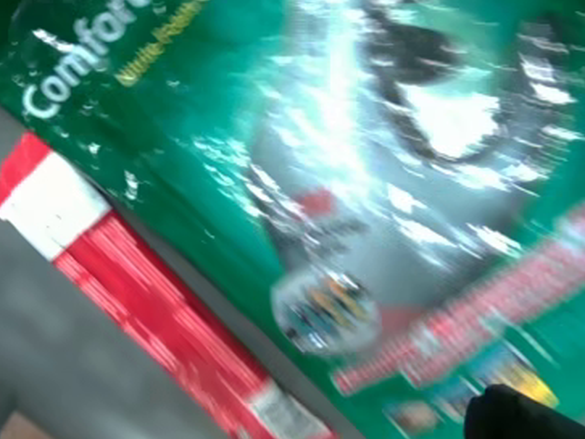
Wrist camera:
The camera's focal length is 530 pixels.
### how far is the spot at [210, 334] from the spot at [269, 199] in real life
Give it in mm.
51mm.

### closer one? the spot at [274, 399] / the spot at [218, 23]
The spot at [218, 23].

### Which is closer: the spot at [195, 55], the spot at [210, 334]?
The spot at [195, 55].

